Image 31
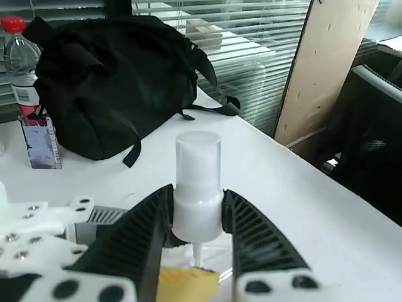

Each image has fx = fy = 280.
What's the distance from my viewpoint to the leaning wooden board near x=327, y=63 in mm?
around 1299 mm
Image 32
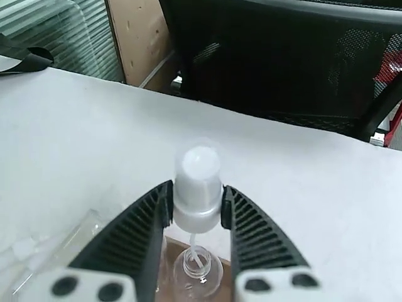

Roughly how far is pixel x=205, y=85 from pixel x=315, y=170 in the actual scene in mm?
around 308 mm
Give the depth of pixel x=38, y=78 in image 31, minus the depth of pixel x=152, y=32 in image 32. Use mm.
-924 mm
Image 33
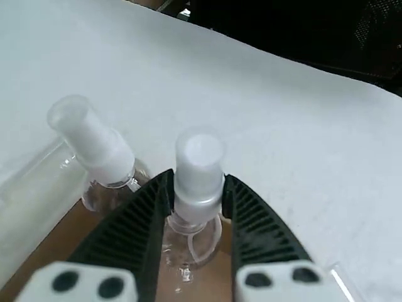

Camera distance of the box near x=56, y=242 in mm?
around 227 mm
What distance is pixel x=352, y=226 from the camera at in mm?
around 269 mm
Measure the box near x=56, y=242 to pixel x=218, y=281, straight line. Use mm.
around 132 mm
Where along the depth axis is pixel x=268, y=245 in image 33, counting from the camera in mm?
around 92 mm
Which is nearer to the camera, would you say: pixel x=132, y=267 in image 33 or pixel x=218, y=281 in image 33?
pixel x=132, y=267 in image 33
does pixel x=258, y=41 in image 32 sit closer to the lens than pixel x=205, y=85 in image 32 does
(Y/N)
Y
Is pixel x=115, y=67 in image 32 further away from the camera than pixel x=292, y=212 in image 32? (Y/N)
Y
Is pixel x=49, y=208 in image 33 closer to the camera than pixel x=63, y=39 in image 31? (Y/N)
Y
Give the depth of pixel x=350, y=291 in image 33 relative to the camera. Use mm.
around 231 mm
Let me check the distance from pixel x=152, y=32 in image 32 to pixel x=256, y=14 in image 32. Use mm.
around 1109 mm
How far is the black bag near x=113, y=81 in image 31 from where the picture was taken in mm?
around 540 mm
